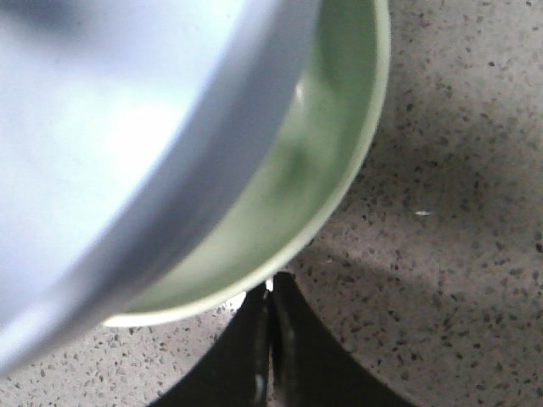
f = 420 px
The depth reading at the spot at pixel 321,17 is 132 mm.
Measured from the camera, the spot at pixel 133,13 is 127 mm away.
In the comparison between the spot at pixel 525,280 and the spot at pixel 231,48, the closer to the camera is the spot at pixel 231,48.
